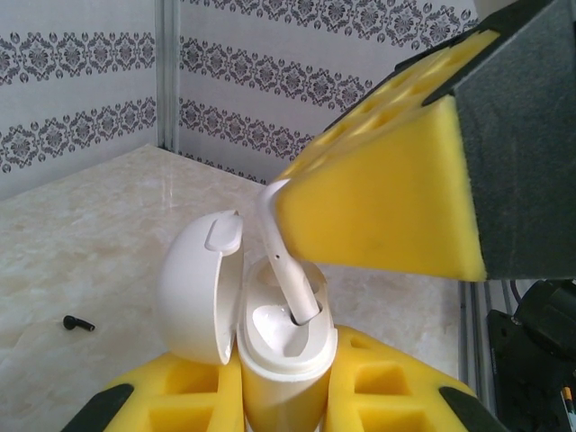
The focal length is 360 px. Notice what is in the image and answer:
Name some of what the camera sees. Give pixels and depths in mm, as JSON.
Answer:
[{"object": "open white plastic case", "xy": [280, 364], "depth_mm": 72}, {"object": "white stemmed earbud", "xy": [285, 271], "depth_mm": 75}]

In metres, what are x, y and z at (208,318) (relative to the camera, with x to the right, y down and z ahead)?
(-0.015, 0.020, 0.070)

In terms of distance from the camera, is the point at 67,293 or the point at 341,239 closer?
the point at 341,239

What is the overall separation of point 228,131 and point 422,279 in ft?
1.721

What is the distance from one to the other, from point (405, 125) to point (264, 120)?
29.01 inches

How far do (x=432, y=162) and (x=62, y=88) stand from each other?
2.335 feet

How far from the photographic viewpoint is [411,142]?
0.201 ft

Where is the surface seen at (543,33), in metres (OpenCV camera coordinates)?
(0.047, -0.033, 0.063)

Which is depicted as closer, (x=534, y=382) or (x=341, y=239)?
(x=341, y=239)

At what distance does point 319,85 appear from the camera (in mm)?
690

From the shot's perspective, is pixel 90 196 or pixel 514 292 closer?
pixel 514 292

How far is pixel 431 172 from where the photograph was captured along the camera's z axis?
2.44 inches

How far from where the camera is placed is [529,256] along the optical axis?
69 millimetres

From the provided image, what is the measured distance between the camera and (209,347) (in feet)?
0.236

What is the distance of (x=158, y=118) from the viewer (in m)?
0.844

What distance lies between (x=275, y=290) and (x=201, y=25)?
0.790 m

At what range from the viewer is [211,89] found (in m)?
0.789

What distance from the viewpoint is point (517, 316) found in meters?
0.382
